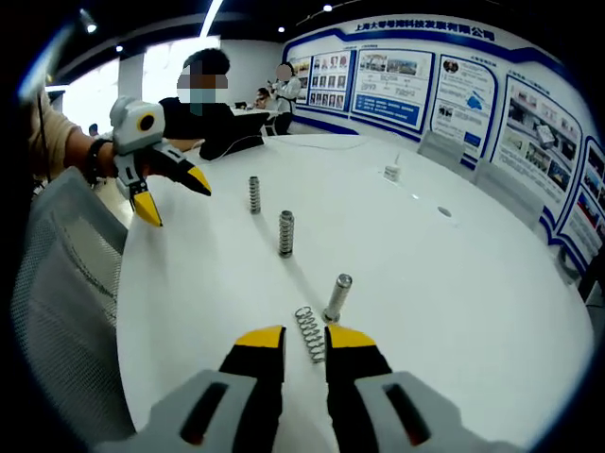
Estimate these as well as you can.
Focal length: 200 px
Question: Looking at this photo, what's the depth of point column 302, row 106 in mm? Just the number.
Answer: 3346

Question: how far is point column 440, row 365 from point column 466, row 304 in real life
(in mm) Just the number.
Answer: 102

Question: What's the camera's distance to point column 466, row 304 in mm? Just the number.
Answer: 183

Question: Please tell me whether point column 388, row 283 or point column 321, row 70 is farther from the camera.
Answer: point column 321, row 70

